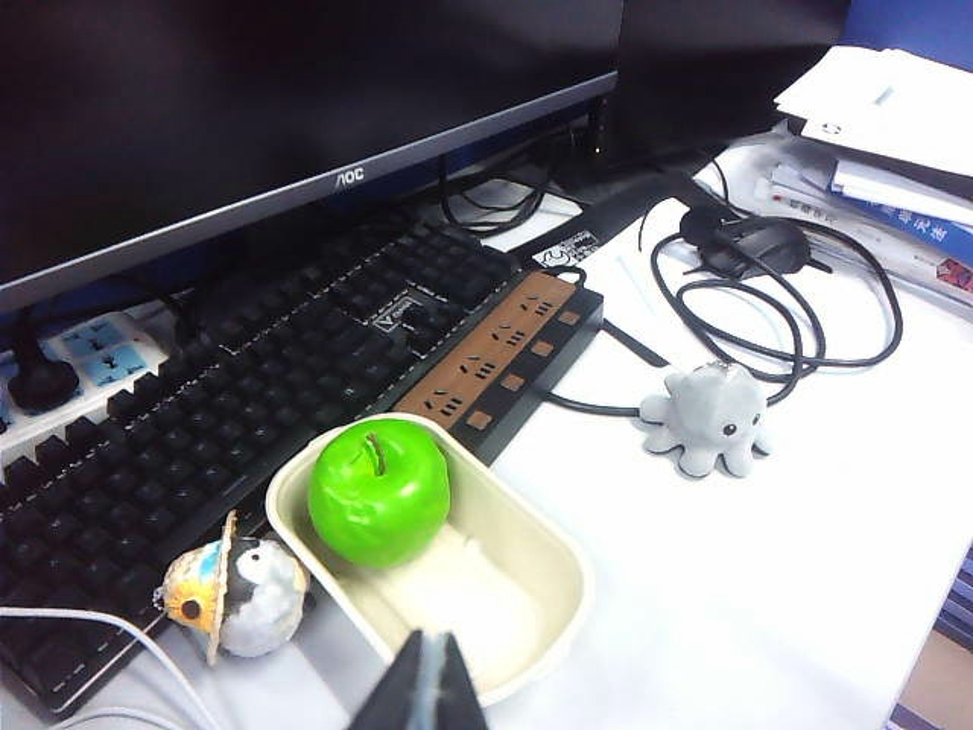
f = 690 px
Query: Identify whichever of the octopus at <707, 418> and the cream bowl at <563, 601> lies farther from the camera. Format: JSON
Result: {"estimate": "octopus"}
